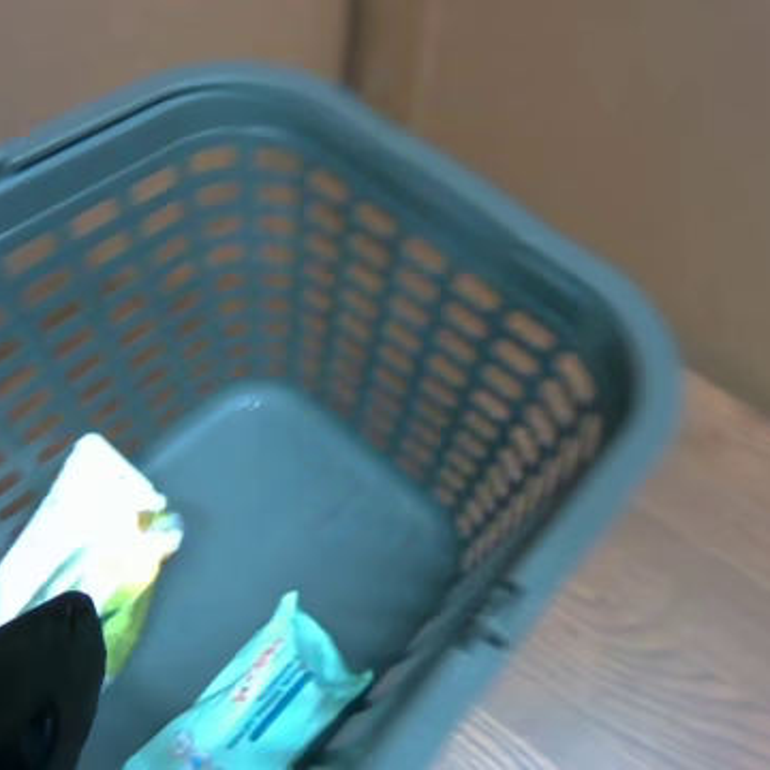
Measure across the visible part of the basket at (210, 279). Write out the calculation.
True size ≈ 35.1 cm
Opposite edges: (218, 67), (218, 668)
Apparent size = 668 − 67 = 601 px
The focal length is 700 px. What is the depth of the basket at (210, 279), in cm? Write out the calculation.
Distance = focal length × true size ÷ apparent size = 700 × 35.1 ÷ 601 = 40.9 cm
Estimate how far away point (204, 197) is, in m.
0.385
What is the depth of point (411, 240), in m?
0.366
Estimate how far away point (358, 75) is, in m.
0.720
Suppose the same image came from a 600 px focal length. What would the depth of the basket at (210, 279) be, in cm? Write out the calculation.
Distance = focal length × true size ÷ apparent size = 600 × 35.1 ÷ 601 = 35.0 cm
